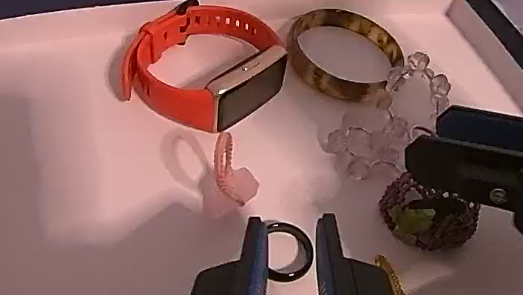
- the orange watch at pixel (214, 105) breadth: 67 millimetres.
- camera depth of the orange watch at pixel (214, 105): 171 millimetres.
